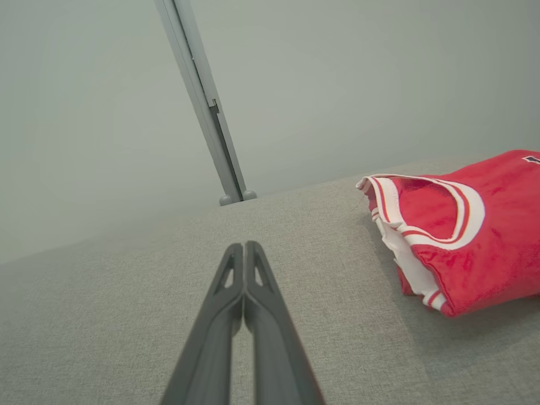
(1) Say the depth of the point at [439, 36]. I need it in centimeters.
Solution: The depth is 66.4 cm.
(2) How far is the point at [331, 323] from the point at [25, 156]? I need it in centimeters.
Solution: Around 96.9 cm, point to point.
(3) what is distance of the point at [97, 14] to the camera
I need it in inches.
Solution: About 24.2 in from the camera.
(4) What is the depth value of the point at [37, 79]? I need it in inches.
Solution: The point at [37, 79] sits about 26.1 in away.
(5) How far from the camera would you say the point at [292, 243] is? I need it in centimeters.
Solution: Depth: 34.5 cm.
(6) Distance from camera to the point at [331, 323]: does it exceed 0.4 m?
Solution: no
